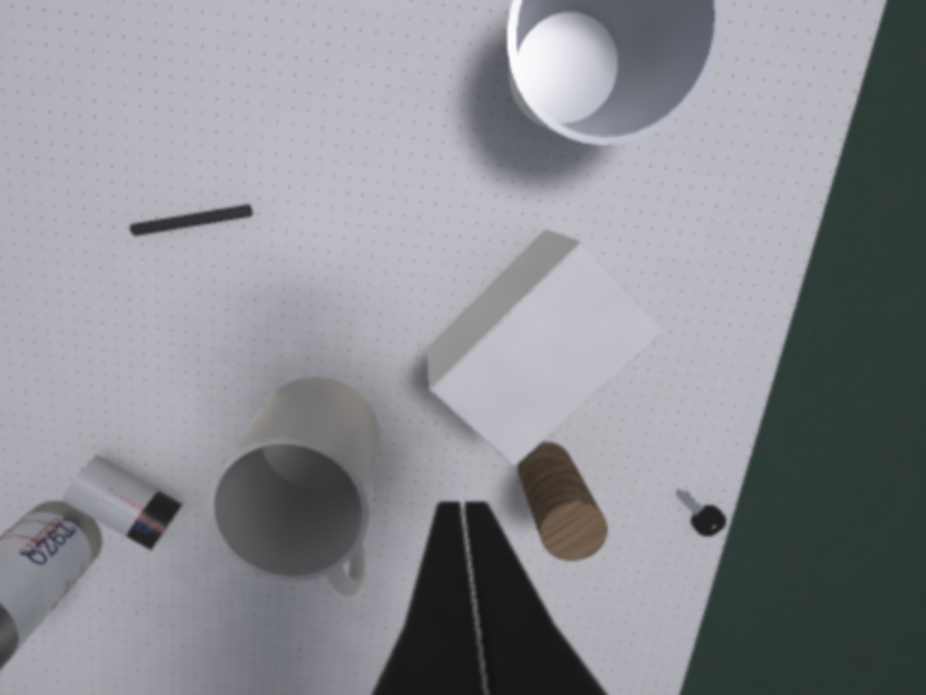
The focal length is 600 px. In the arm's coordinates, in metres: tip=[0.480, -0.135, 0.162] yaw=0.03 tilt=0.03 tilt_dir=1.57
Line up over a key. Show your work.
Key: pixel (702, 515)
Spot straight below the gripper: (434, 307)
Gap right in the image: about 0.175 m
Gap up in the image: about -0.136 m
Image right, in the arm's axes = (cos(yaw), sin(yaw)) = (cos(0.03), sin(0.03)) = (1.000, 0.030)
Image up, in the arm's axes = (-sin(yaw), cos(yaw)) = (-0.030, 1.000)
Move = gap right * image right + gap up * image up = 0.175 * (1.000, 0.030) + (-0.136) * (-0.030, 1.000) = (0.179, -0.131) m
Target = tip + move = (0.480, -0.135) + (0.179, -0.131) = (0.659, -0.266) m
Distance to move = sqrt(0.179^2 + (-0.131)^2) = 0.222 m
Lined up to begin with (within 0.02 m)? 0.222 >= 0.02, so no
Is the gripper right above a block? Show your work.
Block: pixel (537, 345)
Spot straight below the gripper: (434, 307)
Gap right in the image: about 0.046 m
Gap up in the image: about -0.002 m
Image right, in the arm's axes = (cos(yaw), sin(yaw)) = (cos(0.03), sin(0.03)) = (1.000, 0.030)
Image up, in the arm's axes = (-sin(yaw), cos(yaw)) = (-0.030, 1.000)
Move = gap right * image right + gap up * image up = 0.046 * (1.000, 0.030) + (-0.002) * (-0.030, 1.000) = (0.046, -0.001) m
Target = tip + move = (0.480, -0.135) + (0.046, -0.001) = (0.526, -0.136) m
Distance to move = sqrt(0.046^2 + (-0.001)^2) = 0.046 m
Lined up (within 0.02 m)? 0.046 >= 0.02, so no
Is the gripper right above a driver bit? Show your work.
Driver bit: pixel (191, 219)
Spot straight below the gripper: (434, 307)
Gap right in the image: about -0.138 m
Gap up in the image: about 0.052 m
Image right, in the arm's axes = (cos(yaw), sin(yaw)) = (cos(0.03), sin(0.03)) = (1.000, 0.030)
Image up, in the arm's axes = (-sin(yaw), cos(yaw)) = (-0.030, 1.000)
Move = gap right * image right + gap up * image up = -0.138 * (1.000, 0.030) + 0.052 * (-0.030, 1.000) = (-0.140, 0.048) m
Target = tip + move = (0.480, -0.135) + (-0.140, 0.048) = (0.340, -0.087) m
Distance to move = sqrt((-0.140)^2 + 0.048^2) = 0.148 m
Lined up (within 0.02 m)? 0.148 >= 0.02, so no
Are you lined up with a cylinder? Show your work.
Cylinder: pixel (561, 503)
Spot straight below the gripper: (434, 307)
Gap right in the image: about 0.064 m
Gap up in the image: about -0.088 m
Image right, in the arm's axes = (cos(yaw), sin(yaw)) = (cos(0.03), sin(0.03)) = (1.000, 0.030)
Image up, in the arm's axes = (-sin(yaw), cos(yaw)) = (-0.030, 1.000)
Move = gap right * image right + gap up * image up = 0.064 * (1.000, 0.030) + (-0.088) * (-0.030, 1.000) = (0.067, -0.086) m
Target = tip + move = (0.480, -0.135) + (0.067, -0.086) = (0.547, -0.221) m
Distance to move = sqrt(0.067^2 + (-0.086)^2) = 0.109 m
Lined up (within 0.02 m)? 0.109 >= 0.02, so no
